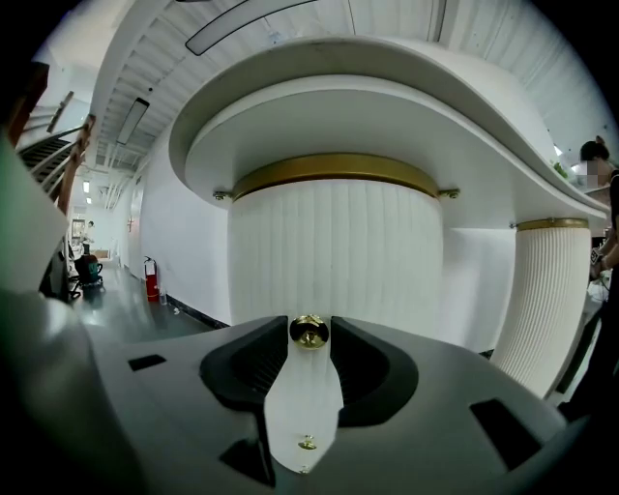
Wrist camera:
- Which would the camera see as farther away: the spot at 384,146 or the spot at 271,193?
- The spot at 271,193
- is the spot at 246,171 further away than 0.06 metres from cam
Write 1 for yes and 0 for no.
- 1
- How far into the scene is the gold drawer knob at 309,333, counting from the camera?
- 0.103 metres
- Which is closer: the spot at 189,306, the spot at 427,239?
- The spot at 427,239
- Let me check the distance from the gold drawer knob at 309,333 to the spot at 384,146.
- 0.156 metres
